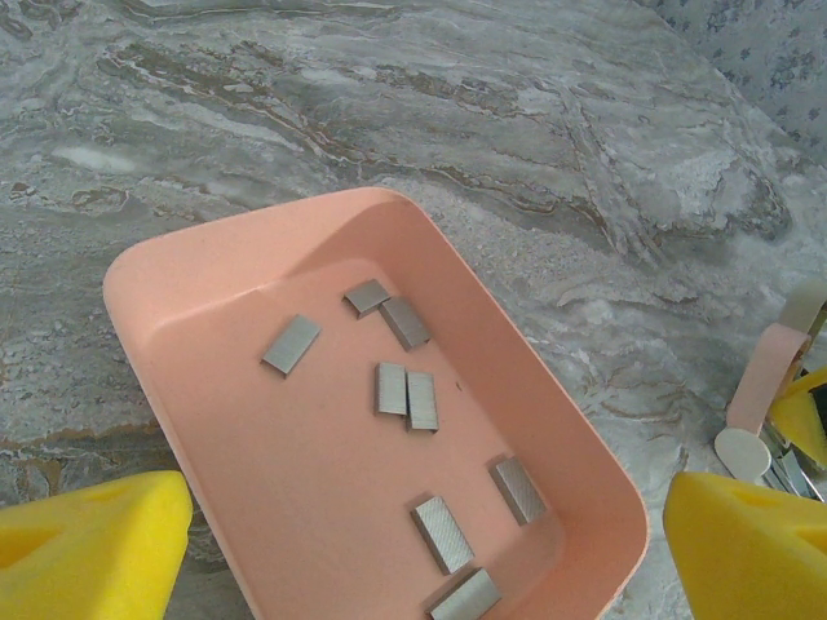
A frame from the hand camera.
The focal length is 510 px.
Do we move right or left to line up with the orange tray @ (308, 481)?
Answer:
left
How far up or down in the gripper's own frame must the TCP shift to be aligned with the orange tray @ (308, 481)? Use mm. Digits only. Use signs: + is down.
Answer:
68
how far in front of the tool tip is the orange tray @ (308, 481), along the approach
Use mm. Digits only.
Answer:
74
